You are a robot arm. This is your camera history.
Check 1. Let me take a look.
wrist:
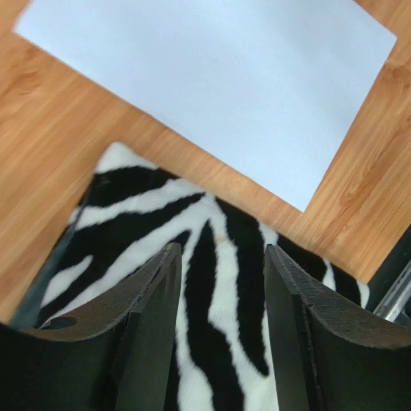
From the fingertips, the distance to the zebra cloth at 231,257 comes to 14.9cm.
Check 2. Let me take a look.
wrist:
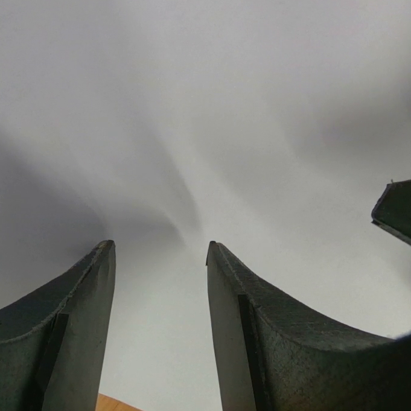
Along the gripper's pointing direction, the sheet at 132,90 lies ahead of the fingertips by 3.9cm.
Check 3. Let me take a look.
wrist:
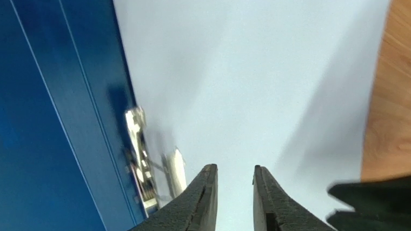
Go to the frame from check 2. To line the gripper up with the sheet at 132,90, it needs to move 1.0cm left.
